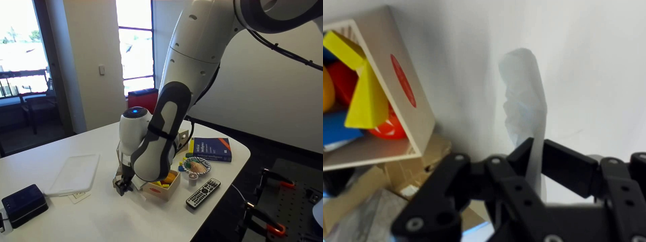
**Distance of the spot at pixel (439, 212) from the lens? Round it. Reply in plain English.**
Its depth is about 9 cm.

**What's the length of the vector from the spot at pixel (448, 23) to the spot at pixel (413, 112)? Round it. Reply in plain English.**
It's about 9 cm.

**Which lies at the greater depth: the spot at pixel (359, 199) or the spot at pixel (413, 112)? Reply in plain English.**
Farther: the spot at pixel (359, 199)

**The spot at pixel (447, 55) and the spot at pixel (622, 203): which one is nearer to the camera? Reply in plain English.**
The spot at pixel (622, 203), by the look of it.

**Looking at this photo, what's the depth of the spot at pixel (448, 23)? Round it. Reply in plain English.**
It's about 22 cm away.

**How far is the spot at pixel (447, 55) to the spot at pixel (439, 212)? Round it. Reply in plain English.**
They're about 18 cm apart.

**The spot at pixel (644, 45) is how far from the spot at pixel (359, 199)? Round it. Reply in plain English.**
Looks like 35 cm.

